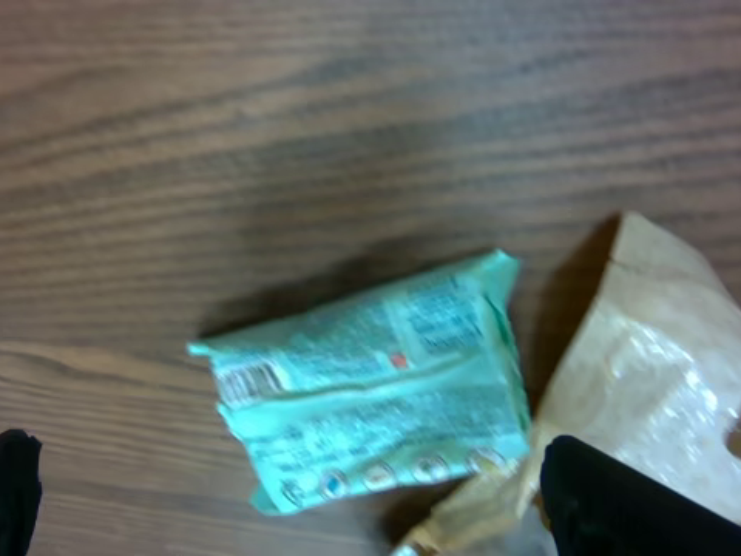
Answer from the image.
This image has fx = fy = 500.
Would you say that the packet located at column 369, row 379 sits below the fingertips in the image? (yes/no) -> No.
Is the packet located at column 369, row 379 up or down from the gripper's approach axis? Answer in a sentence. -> In the gripper's frame, pointing straight at the packet located at column 369, row 379 requires the gripper to move down.
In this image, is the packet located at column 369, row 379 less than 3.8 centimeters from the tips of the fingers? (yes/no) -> no
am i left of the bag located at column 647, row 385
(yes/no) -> yes
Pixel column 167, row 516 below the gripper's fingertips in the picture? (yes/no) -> Yes.
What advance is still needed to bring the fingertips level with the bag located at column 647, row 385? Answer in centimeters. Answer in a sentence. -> Along where the gripper points, the separation between its tips and the bag located at column 647, row 385 is 4.4 centimeters.
